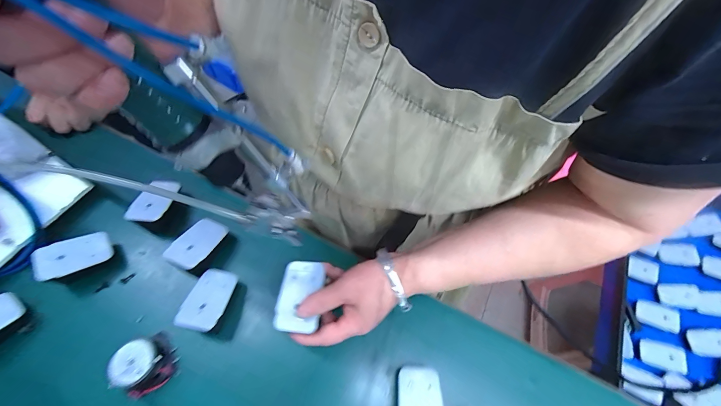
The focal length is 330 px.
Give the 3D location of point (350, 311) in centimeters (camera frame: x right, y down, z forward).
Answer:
(-1.0, 10.2, 30.8)

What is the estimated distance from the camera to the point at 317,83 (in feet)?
0.74

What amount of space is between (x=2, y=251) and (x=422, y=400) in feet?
1.72

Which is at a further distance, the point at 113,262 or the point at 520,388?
the point at 113,262

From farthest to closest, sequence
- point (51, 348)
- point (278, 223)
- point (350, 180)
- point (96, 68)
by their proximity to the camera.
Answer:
point (51, 348), point (278, 223), point (350, 180), point (96, 68)

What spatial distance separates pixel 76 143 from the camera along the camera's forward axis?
510 mm

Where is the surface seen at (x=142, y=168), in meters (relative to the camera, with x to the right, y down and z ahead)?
(-0.333, -0.053, 0.502)

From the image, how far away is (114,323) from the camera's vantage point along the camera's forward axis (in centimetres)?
39.0

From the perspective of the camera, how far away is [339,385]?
1.287 ft

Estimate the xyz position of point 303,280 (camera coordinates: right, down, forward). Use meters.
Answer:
(-0.059, 0.080, 0.341)

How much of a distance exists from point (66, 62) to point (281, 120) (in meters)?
0.13

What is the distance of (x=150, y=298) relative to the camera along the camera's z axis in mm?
403

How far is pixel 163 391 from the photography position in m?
0.35

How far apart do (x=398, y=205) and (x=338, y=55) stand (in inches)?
4.25

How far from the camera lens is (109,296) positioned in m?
0.40

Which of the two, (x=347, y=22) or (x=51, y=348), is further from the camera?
(x=51, y=348)

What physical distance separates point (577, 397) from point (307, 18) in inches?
18.16

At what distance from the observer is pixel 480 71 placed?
0.16m

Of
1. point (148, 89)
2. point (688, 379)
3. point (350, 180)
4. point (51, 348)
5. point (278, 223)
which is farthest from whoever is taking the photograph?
point (688, 379)

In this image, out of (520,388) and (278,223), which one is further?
(520,388)

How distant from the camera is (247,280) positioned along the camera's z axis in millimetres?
434

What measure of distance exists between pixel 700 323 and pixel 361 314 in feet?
2.60

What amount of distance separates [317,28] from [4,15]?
0.14 m
